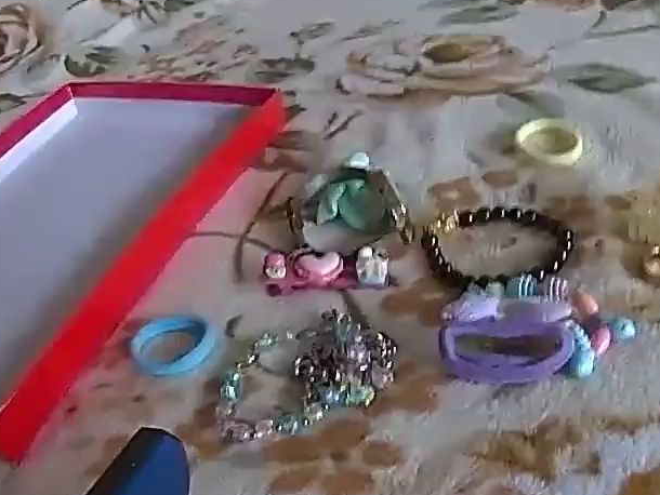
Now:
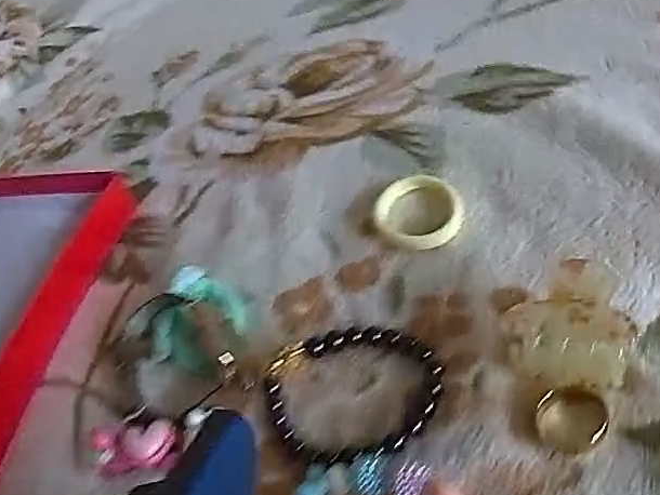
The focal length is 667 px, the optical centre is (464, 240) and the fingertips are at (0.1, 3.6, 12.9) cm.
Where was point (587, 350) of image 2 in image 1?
out of view
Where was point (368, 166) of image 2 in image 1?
[502, 114]
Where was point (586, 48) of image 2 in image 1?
out of view
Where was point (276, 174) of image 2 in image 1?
[422, 111]
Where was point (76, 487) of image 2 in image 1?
[237, 302]
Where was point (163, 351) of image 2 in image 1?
[331, 212]
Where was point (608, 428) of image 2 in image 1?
out of view
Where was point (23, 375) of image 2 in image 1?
[175, 228]
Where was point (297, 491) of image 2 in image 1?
[462, 296]
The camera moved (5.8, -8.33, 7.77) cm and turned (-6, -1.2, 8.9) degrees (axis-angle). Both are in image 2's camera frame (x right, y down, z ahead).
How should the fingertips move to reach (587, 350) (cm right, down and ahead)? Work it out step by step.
Match in image 1: out of view, so can't triangulate
Depth by eye ≈ 18.7 cm
Right of the camera = (x − centre x) × depth / focal length = (587 − 464) × 18.7 / 667 = 3.4 cm
Down from the camera = (y − centre y) × depth / focal length = (350 − 240) × 18.7 / 667 = 3.1 cm
Offset = (right, down, depth) − fingertips = (3.4, 3.1, 18.7) − (0.1, 3.6, 12.9) = (3.3, -0.5, 5.8) cm
Would closing now pinch that exact spot? no
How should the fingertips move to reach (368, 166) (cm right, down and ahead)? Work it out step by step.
Match in image 1: (502, 114)
Lens distortion: small
Corrected for the turn = (502, 114) rotated by (6, 1.2, -8.9) degrees = (491, 34)
Disparity in y = 34 − 166 = -132 px
Pixels from centre = 34 − 240 = -206 px
Depth = (focal length × move down − pixels from centre × move ahead) / disparity = (667 × (-8.33) − (-206) × 7.77) / (-132) = (-5556.11 − (-1600.62)) / (-132) = -3955.49 / (-132) = 30.0 cm
Right of the camera = (x − centre x) × depth / focal length = (368 − 464) × 30.0 / 667 = -4.3 cm
Down from the camera = (y − centre y) × depth / focal length = (166 − 240) × 30.0 / 667 = -3.3 cm
Offset = (right, down, depth) − fingertips = (-4.3, -3.3, 30.0) − (0.1, 3.6, 12.9) = (-4.4, -6.9, 17.1) cm
Would closing now pinch that exact spot? no
